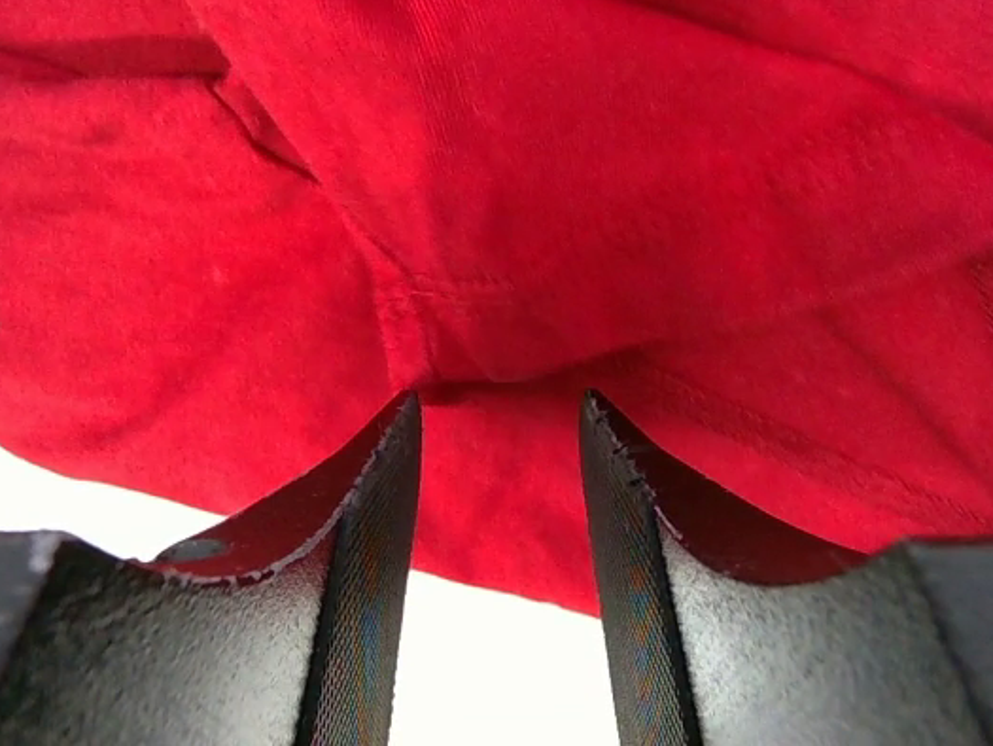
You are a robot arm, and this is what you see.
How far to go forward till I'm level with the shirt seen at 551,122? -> about 1.5 cm
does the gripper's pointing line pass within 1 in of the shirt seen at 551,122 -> nope
